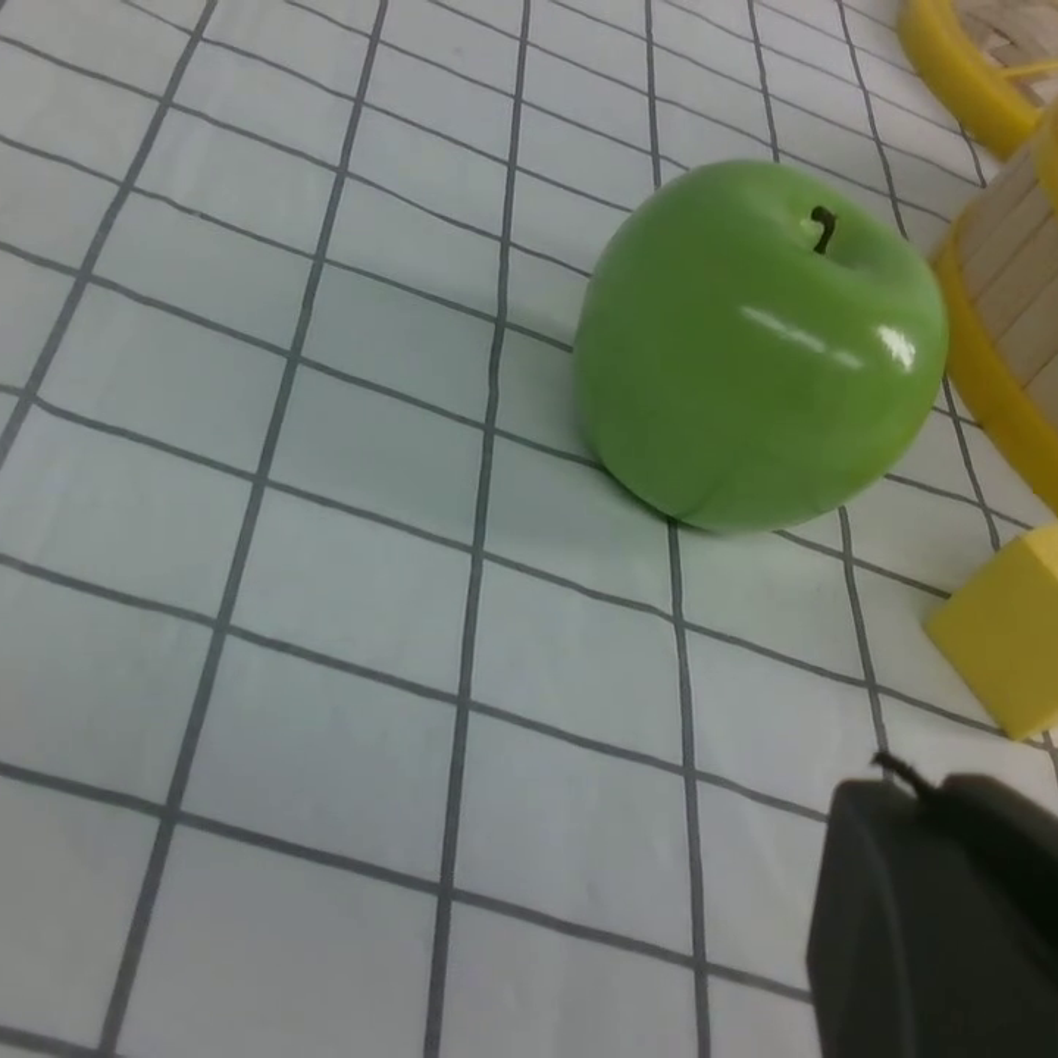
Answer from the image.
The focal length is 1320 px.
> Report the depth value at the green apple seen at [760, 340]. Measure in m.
0.27 m
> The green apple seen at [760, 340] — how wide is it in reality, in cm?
8 cm
